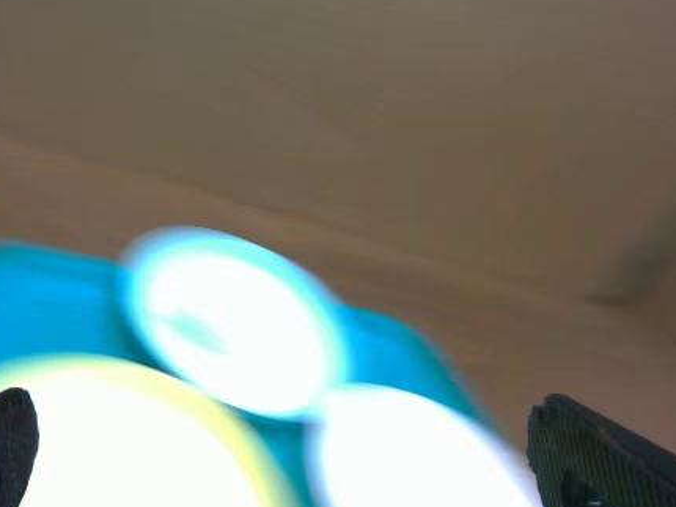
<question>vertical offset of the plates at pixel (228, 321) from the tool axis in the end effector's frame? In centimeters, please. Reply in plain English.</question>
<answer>For the arm to point straight at the plates at pixel (228, 321), its up/down shift in the gripper's own frame is 16.9 centimetres down.</answer>
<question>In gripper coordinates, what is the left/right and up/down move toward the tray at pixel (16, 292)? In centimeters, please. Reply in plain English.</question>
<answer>In gripper coordinates, pointing the fingers straight at the tray at pixel (16, 292) calls for a shift of 18.4 centimetres left and 11.5 centimetres down.</answer>
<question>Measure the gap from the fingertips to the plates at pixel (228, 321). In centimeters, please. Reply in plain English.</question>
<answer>The distance from the fingertips to the plates is 31.9 centimetres.</answer>
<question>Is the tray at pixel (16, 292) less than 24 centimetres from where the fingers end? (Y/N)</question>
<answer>N</answer>
